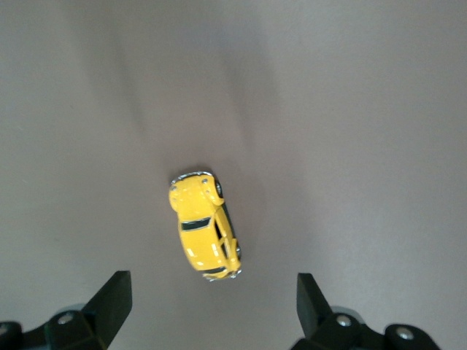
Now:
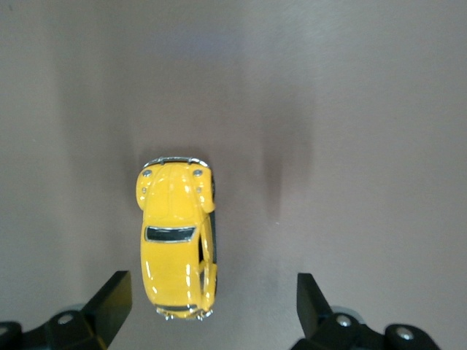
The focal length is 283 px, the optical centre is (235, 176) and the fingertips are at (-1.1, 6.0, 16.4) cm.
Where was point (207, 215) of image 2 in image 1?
[219, 207]
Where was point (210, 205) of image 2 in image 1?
[218, 200]
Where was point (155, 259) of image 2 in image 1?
[191, 243]
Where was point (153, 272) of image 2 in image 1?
[192, 250]
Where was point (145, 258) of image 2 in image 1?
[185, 243]
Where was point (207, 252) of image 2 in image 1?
[224, 231]
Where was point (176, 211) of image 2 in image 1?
[196, 208]
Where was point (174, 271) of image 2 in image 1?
[204, 248]
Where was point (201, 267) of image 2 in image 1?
[221, 241]
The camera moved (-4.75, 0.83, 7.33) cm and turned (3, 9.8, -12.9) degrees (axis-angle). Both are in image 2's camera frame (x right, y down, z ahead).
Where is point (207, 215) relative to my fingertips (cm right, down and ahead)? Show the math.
In image 1: (219, 207)
Lens distortion: small
Without the rotation = (219, 207) rotated by (-3, -9.8, 12.9) degrees = (161, 213)
Shift in x = 161 - 207 = -46 px
Pixels from centre = 161 - 235 = -74 px
Depth = (focal length * move right - pixels from centre * move ahead) / shift = (283 * (-4.75) - (-74) * 7.33) / (-46) = (-1344.25 - (-542.42)) / (-46) = -801.83 / (-46) = 17.4 cm
Right of the camera = (x - centre x) * depth / focal length = (207 - 235) * 17.4 / 283 = -1.7 cm
Down from the camera = (y - centre y) * depth / focal length = (215 - 176) * 17.4 / 283 = 2.4 cm
From the fingertips = (right, down, depth) - fingertips = (-1.7, 2.4, 17.4) - (-1.1, 6.0, 16.4) = (-0.6, -3.6, 1.0) cm
Is that point where the fingertips would close? no
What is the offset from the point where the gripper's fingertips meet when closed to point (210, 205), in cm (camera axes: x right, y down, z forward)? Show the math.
In image 1: (218, 200)
Lens distortion: small
Without the rotation = (218, 200) rotated by (-3, -9.8, 12.9) degrees = (162, 206)
Shift in x = 162 - 210 = -48 px
Pixels from centre = 162 - 235 = -73 px
Depth = (focal length * move right - pixels from centre * move ahead) / shift = (283 * (-4.75) - (-73) * 7.33) / (-48) = (-1344.25 - (-535.09)) / (-48) = -809.16 / (-48) = 16.9 cm
Right of the camera = (x - centre x) * depth / focal length = (210 - 235) * 16.9 / 283 = -1.5 cm
Down from the camera = (y - centre y) * depth / focal length = (205 - 176) * 16.9 / 283 = 1.7 cm
From the fingertips = (right, down, depth) - fingertips = (-1.5, 1.7, 16.9) - (-1.1, 6.0, 16.4) = (-0.4, -4.3, 0.5) cm
Is that point where the fingertips would close? no
